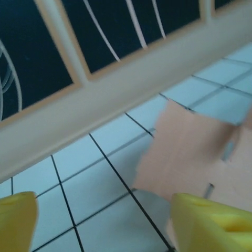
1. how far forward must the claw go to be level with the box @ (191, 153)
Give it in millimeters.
It's 111 millimeters.
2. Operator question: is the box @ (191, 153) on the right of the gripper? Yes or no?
yes
